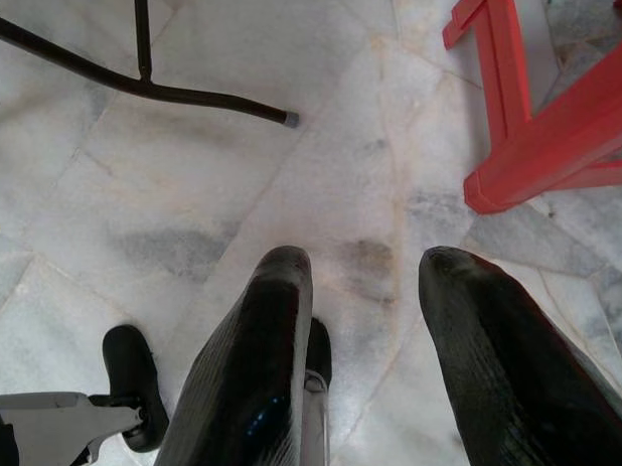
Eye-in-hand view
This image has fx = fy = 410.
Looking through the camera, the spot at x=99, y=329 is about 662 millimeters away.
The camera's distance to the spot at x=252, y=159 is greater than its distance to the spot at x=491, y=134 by 107 millimeters.
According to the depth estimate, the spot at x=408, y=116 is 691 millimeters from the camera.
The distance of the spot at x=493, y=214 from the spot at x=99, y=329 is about 671 millimeters.
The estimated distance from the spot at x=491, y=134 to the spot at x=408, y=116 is 153 millimeters.
